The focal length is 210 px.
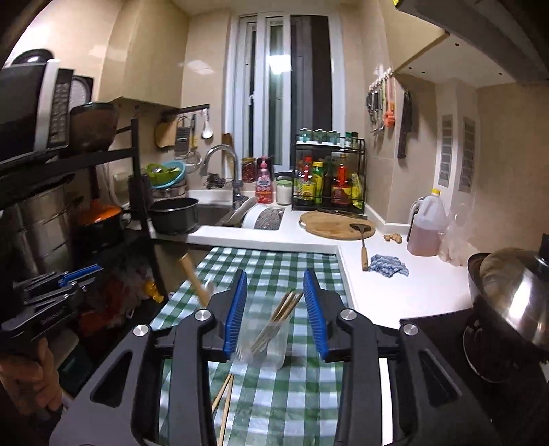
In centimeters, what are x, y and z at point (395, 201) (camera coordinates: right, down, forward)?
(50.6, -9.4, 77.5)

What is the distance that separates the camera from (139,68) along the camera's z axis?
702 mm

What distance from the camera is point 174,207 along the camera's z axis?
0.921m

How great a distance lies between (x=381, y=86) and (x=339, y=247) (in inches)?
30.17

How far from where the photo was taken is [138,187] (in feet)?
2.459

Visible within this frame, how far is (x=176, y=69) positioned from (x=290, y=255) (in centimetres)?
137.8

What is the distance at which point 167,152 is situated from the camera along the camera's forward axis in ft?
4.331

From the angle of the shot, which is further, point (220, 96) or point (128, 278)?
point (220, 96)

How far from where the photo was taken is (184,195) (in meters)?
1.298

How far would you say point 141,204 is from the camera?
77.8 cm

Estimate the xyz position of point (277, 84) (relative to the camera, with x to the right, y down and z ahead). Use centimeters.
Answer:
(2.0, -92.6, 117.9)

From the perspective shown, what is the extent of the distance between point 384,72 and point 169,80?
4.032 feet

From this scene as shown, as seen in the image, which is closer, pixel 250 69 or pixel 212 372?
pixel 212 372

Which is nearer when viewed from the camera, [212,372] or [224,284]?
[212,372]

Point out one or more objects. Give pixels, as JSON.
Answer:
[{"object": "clear cup", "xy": [263, 347]}]

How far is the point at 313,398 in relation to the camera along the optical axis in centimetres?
27.6

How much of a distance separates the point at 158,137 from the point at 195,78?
496 mm

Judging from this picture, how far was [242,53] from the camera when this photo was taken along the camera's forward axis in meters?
1.132
